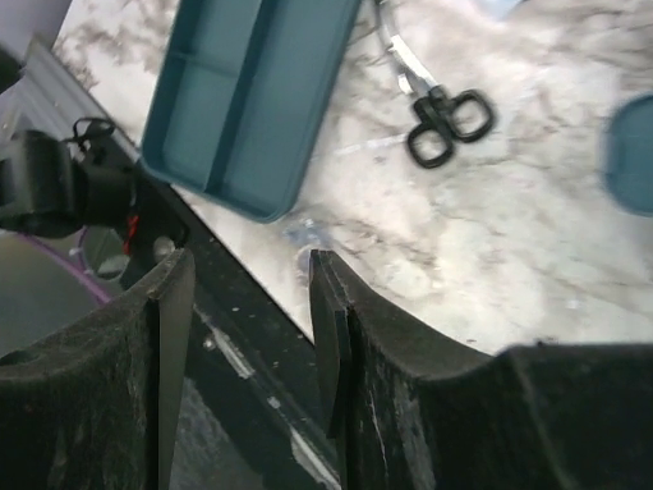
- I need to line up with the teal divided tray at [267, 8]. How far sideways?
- 6 millimeters right
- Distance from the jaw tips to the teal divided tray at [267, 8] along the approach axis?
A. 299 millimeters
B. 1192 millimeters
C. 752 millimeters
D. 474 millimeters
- A. 299 millimeters
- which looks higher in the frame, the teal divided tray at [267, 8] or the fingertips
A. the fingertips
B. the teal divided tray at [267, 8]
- B. the teal divided tray at [267, 8]
